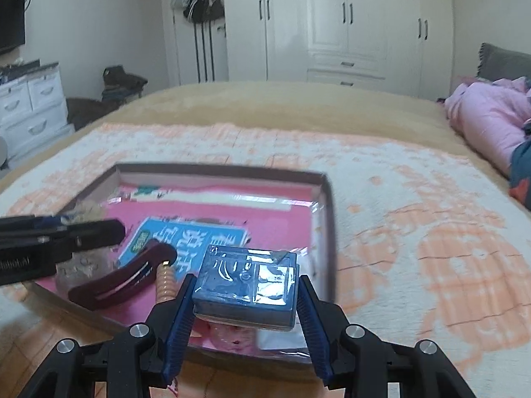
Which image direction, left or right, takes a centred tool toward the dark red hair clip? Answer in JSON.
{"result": "left"}
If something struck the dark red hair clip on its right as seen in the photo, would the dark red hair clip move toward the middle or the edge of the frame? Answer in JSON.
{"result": "the edge"}
